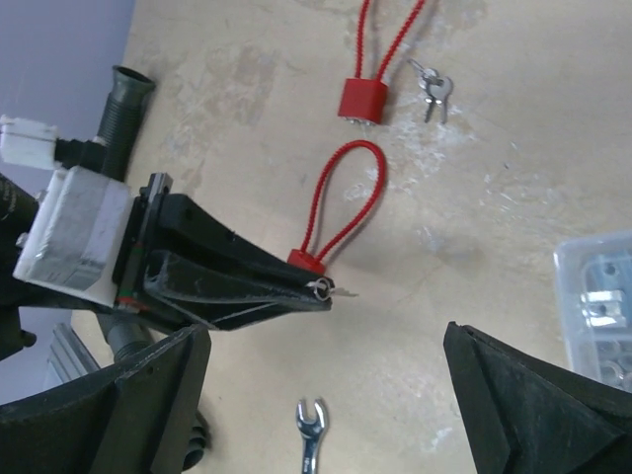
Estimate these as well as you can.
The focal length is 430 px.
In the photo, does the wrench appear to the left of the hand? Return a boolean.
True
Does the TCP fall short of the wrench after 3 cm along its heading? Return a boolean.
True
